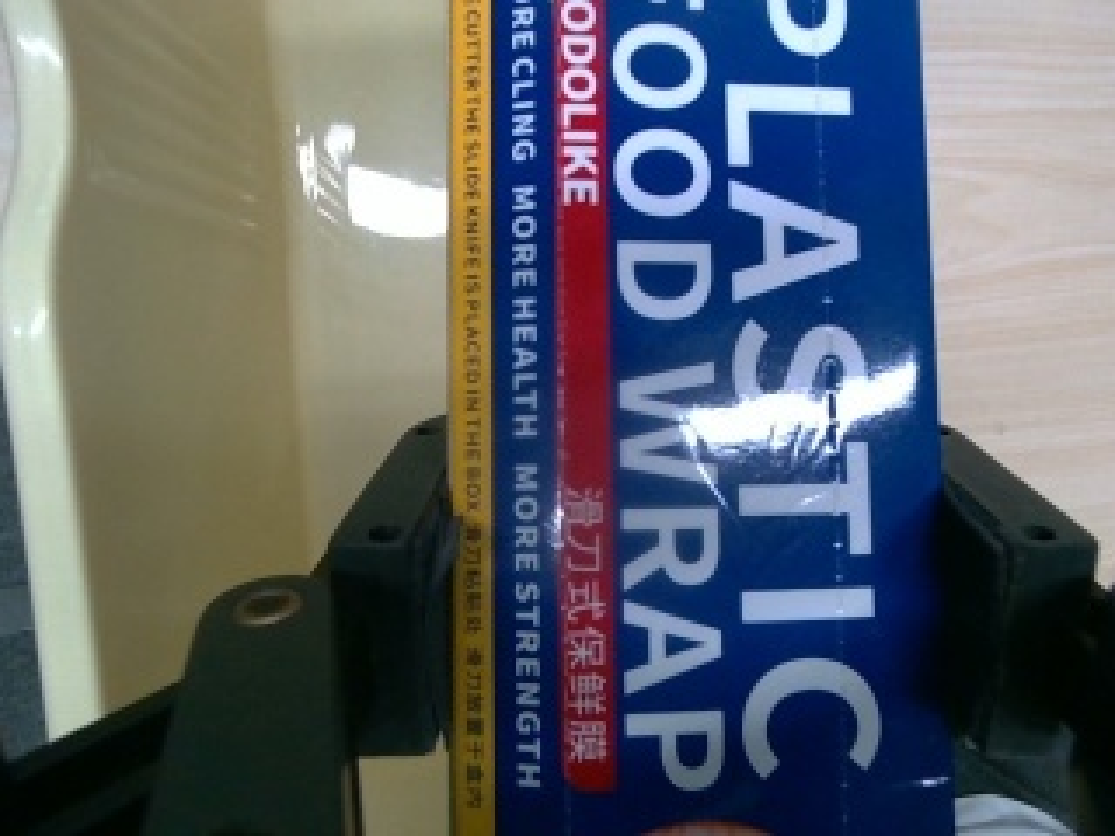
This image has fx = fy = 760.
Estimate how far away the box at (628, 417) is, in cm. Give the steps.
Actual size ≈ 5.4 cm
Edges: (454, 419), (935, 414)
Size in pixels = √((935 - 454)² + (419 - 414)²) = 481 px
Depth = focal length × actual size / size in pixels = 760 × 5.4 / 481 = 8.5 cm
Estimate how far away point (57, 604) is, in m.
0.140
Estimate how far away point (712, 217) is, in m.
0.086
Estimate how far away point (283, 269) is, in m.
0.273
